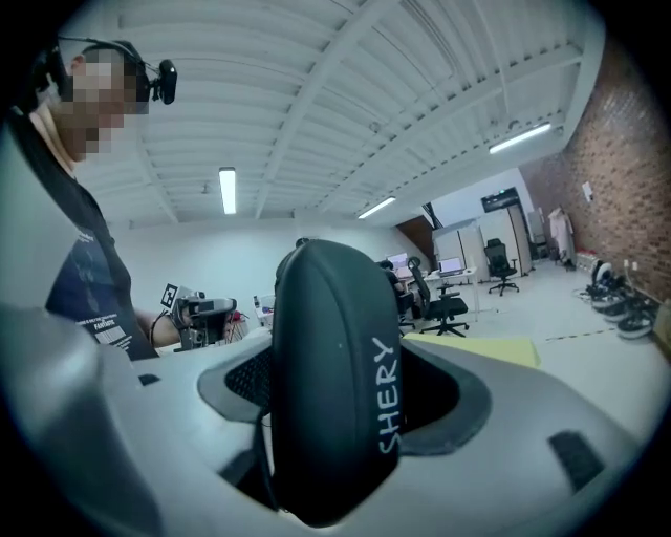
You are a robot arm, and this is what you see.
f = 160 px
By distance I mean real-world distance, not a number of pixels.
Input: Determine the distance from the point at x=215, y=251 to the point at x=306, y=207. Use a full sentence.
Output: Taking depth into account, the point at x=215, y=251 and the point at x=306, y=207 are 2.37 meters apart.
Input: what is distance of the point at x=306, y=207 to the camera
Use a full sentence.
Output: From the lens, the point at x=306, y=207 is about 3.86 meters away.
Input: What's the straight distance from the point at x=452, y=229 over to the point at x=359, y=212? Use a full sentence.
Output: The distance of the point at x=452, y=229 from the point at x=359, y=212 is about 2.91 meters.
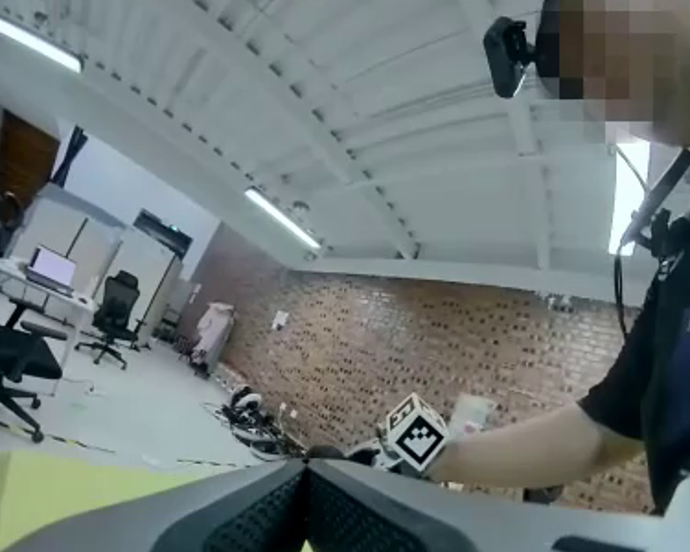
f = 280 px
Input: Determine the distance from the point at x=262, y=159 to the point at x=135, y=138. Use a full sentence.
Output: Taking depth into account, the point at x=262, y=159 and the point at x=135, y=138 are 1.74 meters apart.
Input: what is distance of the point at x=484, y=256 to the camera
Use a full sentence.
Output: From the lens, the point at x=484, y=256 is about 2.99 meters away.
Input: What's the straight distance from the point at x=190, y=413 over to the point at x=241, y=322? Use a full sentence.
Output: The distance of the point at x=190, y=413 from the point at x=241, y=322 is about 2.60 meters.
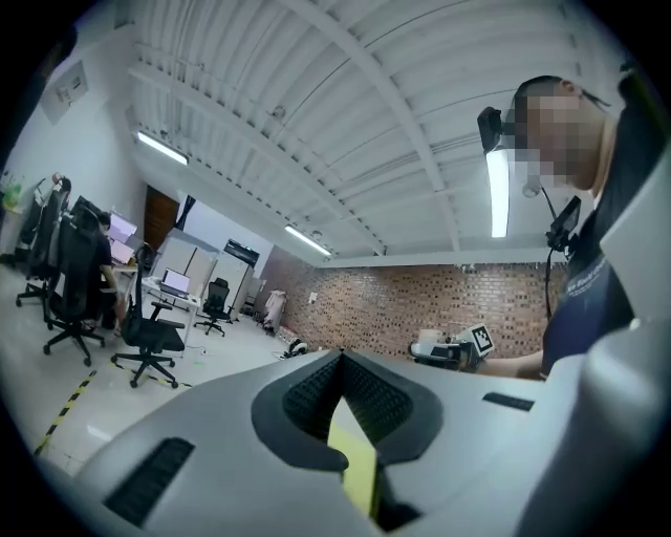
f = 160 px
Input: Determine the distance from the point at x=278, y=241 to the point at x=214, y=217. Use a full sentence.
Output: Taking depth into account, the point at x=278, y=241 and the point at x=214, y=217 are 4.31 meters apart.
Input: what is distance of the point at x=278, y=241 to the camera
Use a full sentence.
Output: From the lens, the point at x=278, y=241 is about 3.96 meters away.
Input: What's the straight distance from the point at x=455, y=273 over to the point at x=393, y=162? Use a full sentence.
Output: The distance of the point at x=455, y=273 from the point at x=393, y=162 is about 1.88 meters.
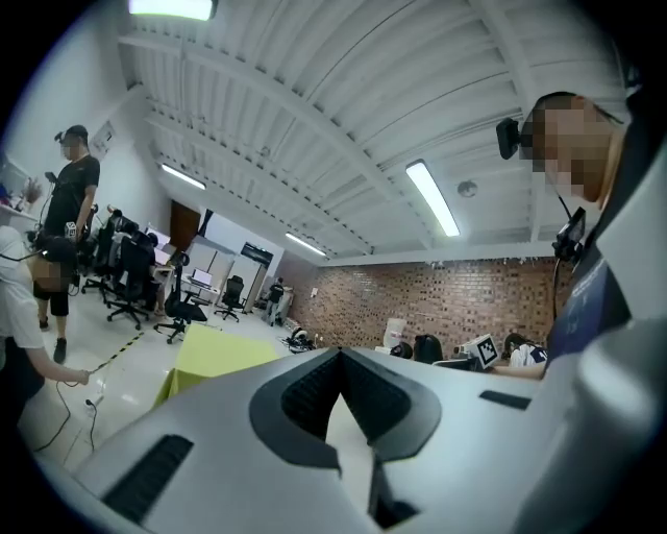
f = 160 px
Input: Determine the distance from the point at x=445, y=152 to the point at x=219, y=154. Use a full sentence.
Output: Taking depth into account, the point at x=445, y=152 and the point at x=219, y=154 are 3.16 meters apart.
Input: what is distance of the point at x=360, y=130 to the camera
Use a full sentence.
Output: From the lens, the point at x=360, y=130 is about 1.36 meters away.
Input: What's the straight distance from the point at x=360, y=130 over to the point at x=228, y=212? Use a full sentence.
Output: The distance of the point at x=360, y=130 from the point at x=228, y=212 is about 4.01 meters.
